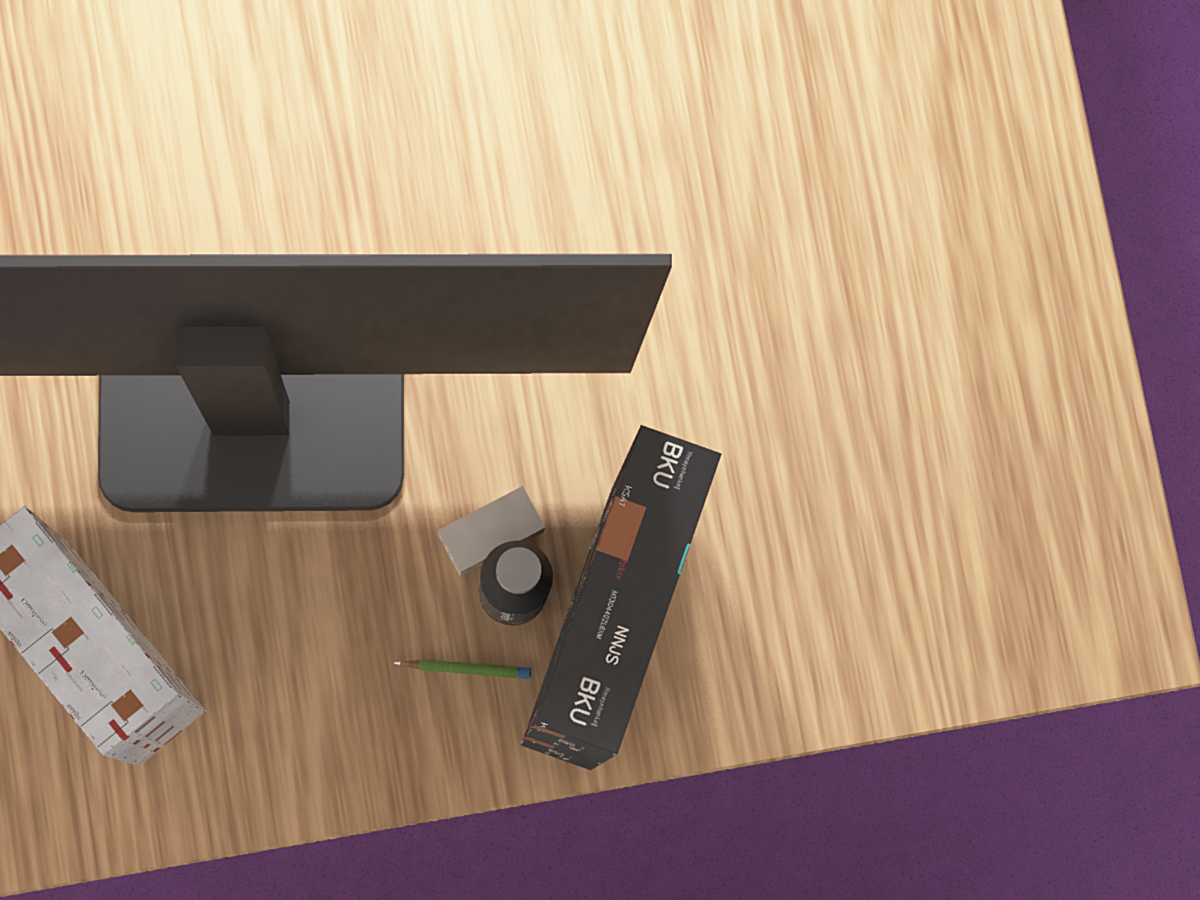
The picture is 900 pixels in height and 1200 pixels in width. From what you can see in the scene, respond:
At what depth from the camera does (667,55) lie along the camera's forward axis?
6.460 feet

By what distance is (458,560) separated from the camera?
1869 mm

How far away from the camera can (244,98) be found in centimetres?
194.4

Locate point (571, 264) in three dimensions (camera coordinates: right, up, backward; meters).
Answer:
(-0.016, 0.105, -1.491)

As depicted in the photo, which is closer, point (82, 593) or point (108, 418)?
point (82, 593)

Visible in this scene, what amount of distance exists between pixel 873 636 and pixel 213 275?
2.081ft

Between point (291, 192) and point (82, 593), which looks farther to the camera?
point (291, 192)

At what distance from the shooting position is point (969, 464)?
1.934m

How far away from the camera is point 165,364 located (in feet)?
5.783

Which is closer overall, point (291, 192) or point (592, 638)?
point (592, 638)

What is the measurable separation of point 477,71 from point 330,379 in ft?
0.851

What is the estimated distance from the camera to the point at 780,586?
6.273 feet

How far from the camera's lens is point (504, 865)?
2.744m

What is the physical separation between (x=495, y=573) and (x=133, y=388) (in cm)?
31.9

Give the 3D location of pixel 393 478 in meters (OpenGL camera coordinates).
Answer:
(-0.149, -0.021, -1.897)

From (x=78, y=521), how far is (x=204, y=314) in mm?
342

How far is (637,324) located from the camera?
5.429 ft

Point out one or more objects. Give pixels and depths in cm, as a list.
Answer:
- bottle (515, 582): 175.6 cm
